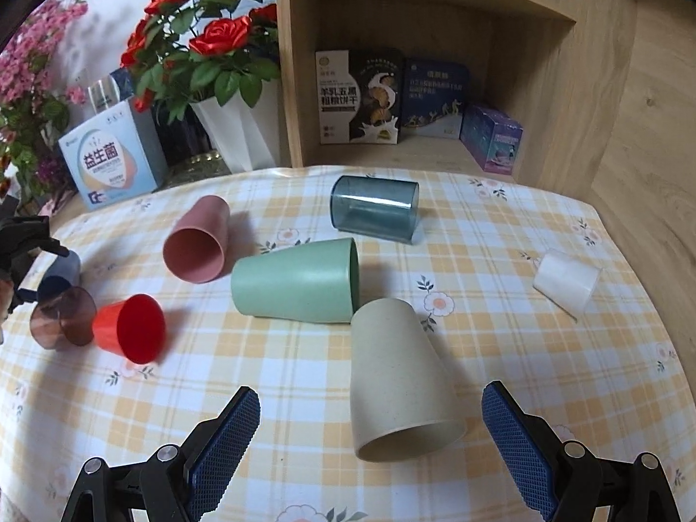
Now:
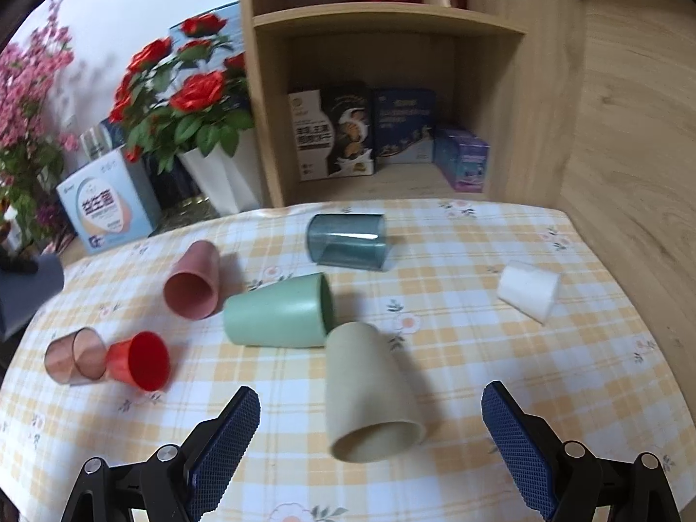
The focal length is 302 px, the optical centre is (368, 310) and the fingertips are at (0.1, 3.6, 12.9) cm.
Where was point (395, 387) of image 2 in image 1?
[434, 376]
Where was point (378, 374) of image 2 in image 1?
[416, 359]
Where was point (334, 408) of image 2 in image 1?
[363, 397]
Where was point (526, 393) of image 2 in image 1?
[558, 392]
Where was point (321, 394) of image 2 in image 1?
[344, 379]
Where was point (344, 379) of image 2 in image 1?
[376, 363]
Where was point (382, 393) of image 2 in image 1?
[420, 382]
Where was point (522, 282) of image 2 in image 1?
[561, 273]
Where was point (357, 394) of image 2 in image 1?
[392, 381]
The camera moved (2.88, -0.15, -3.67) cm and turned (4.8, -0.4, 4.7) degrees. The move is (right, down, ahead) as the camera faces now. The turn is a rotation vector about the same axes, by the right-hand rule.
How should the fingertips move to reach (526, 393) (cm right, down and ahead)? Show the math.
In image 1: (558, 392)
Lens distortion: too large to triangulate
Depth by eye ≈ 25.8 cm
Right of the camera ≈ 15.5 cm
Down from the camera ≈ 8.1 cm
From the fingertips = (right, down, depth) - fingertips = (15.5, 8.1, 25.8) - (0.1, 3.6, 12.9) = (15.4, 4.5, 12.9) cm
Between the fingers? no
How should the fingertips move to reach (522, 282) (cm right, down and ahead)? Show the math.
In image 1: (561, 273)
Lens distortion: too large to triangulate
Depth by eye ≈ 30.0 cm
Right of the camera ≈ 17.1 cm
Down from the camera ≈ -3.1 cm
From the fingertips = (right, down, depth) - fingertips = (17.1, -3.1, 30.0) - (0.1, 3.6, 12.9) = (17.0, -6.7, 17.1) cm
Between the fingers? no
